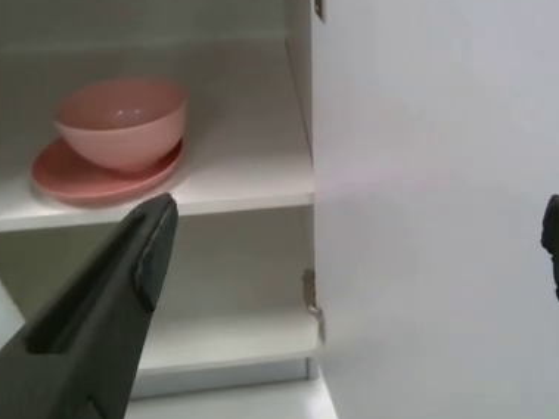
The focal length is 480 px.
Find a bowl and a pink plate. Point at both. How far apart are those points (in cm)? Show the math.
Bowl: pixel (120, 117), depth: about 56.6 cm
Pink plate: pixel (71, 179), depth: about 50.6 cm
Offset across the image: about 8.3 cm
Depth offset = 56.6 - 50.6 = 6.0 cm
Total distance = sqrt(offset across the image^2 + depth offset^2) = sqrt(8.3^2 + 6.0^2) = 10.2 cm
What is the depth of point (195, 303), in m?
0.742
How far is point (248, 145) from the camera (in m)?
0.568
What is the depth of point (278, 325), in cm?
71.6
